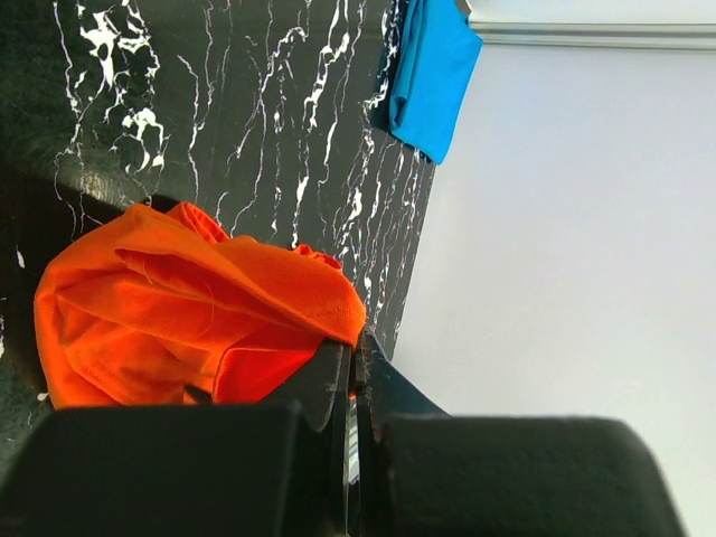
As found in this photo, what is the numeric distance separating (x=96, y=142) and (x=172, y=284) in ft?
0.493

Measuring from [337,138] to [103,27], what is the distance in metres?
0.271

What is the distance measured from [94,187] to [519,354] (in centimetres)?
73.9

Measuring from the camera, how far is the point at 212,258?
158mm

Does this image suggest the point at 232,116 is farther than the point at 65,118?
Yes

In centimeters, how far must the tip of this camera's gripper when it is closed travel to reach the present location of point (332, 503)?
8.2

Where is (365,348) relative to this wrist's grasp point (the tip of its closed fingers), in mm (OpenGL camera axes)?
(3, 0, 38)

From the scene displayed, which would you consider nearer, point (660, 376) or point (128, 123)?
point (128, 123)

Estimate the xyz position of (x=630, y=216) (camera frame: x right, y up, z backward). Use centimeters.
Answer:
(44.7, 9.3, -71.3)

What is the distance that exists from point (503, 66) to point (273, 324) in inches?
31.07

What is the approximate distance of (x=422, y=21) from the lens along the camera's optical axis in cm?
55.3

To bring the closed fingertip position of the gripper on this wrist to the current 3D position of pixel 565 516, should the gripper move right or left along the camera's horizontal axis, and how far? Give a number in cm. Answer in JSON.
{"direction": "right", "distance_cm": 1.6}

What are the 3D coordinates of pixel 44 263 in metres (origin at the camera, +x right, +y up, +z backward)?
(-0.193, 0.006, -0.264)

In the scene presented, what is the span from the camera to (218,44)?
1.080 ft

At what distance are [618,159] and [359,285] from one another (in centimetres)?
47.8

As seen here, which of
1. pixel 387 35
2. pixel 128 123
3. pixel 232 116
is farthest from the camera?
pixel 387 35

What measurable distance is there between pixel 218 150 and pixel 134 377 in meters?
0.189

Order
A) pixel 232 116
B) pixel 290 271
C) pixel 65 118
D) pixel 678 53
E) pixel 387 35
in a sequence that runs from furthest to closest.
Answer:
1. pixel 678 53
2. pixel 387 35
3. pixel 232 116
4. pixel 65 118
5. pixel 290 271

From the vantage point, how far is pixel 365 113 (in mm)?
535

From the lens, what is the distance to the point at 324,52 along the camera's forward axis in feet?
1.440

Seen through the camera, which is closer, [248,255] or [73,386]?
[248,255]

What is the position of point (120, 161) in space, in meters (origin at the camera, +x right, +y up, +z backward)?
(-0.159, 0.074, -0.288)

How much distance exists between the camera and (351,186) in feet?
1.810

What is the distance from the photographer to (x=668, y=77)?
2.209 feet

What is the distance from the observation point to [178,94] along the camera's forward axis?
12.27 inches

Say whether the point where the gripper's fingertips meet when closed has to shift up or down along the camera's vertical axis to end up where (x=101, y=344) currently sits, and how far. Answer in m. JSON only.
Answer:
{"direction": "down", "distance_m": 0.022}

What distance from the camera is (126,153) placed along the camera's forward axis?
0.954 ft
